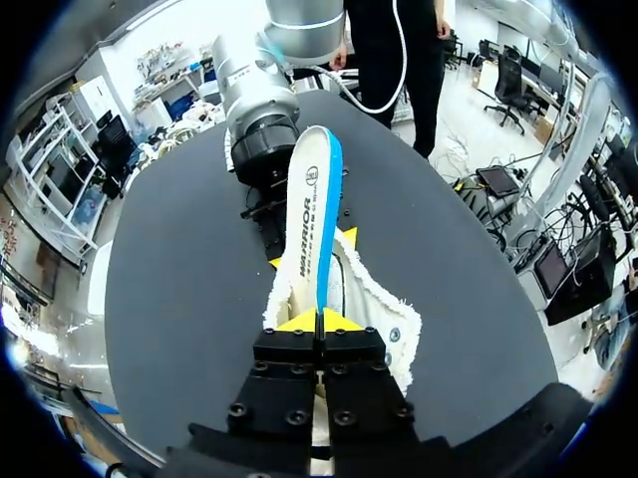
Input: The point at (199, 260) is how far from the camera? I need it in inches. No need to be exact.
Output: 11
Input: Need to know if the point at (207, 155) is further from the camera than the point at (444, 103).
Output: no
Input: Compare the depth of the point at (367, 362) and the point at (237, 219); which is closer to the camera?
Output: point at (367, 362)
Input: What distance is the point at (441, 209) from the camera at? I need it in inches. No need to be exact.
Output: 10
Input: How far into the scene is the point at (271, 287), counting from the camera? I need it in inches. No need to be exact.
Output: 9
Input: I want to know how far the point at (271, 287) is from the point at (367, 362). I need it in inches. No need to be exact.
Output: 7
